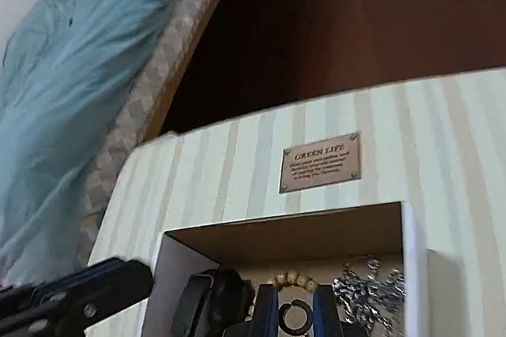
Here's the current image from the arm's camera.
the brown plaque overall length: 7 centimeters
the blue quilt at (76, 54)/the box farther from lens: the blue quilt
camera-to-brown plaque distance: 31 centimeters
